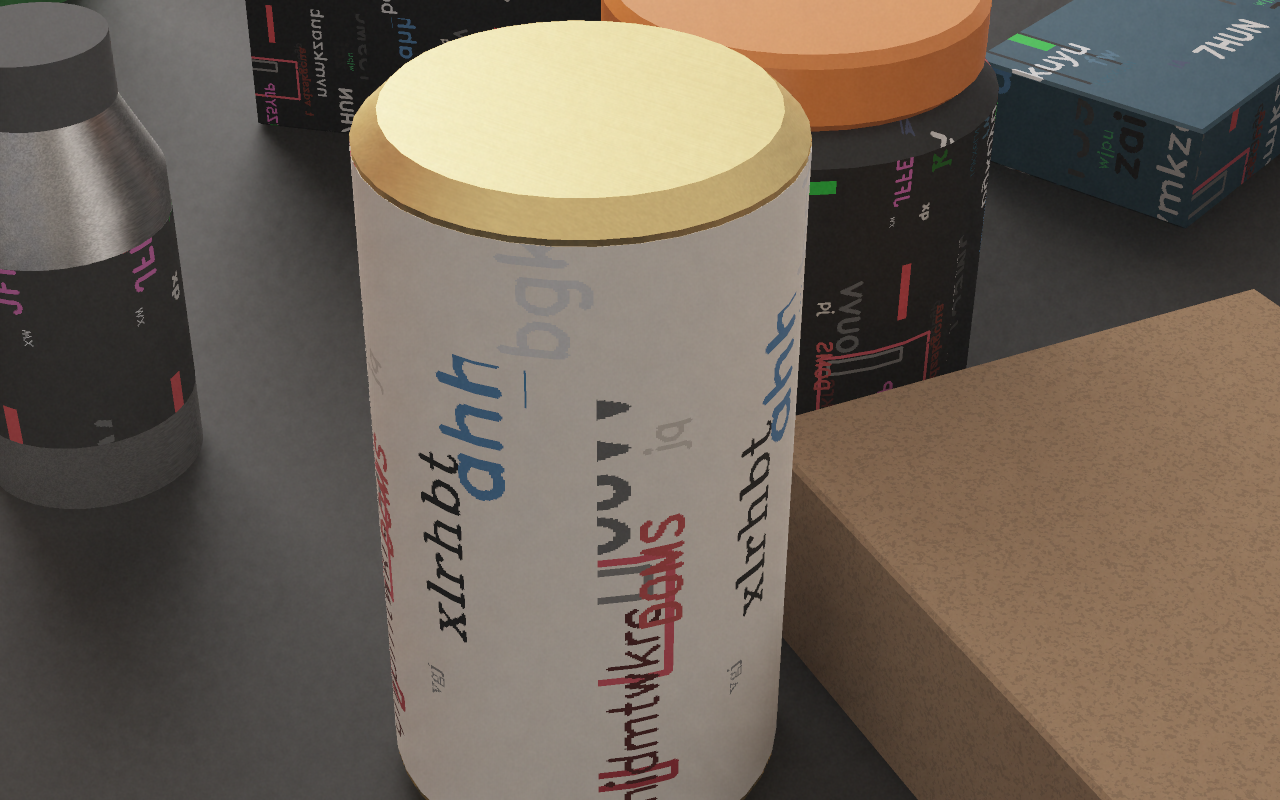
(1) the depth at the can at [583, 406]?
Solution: 27.6 cm
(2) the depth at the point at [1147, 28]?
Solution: 54.5 cm
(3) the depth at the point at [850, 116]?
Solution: 36.0 cm
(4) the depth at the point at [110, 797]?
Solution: 34.1 cm
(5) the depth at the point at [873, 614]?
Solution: 33.9 cm
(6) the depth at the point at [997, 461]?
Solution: 35.6 cm
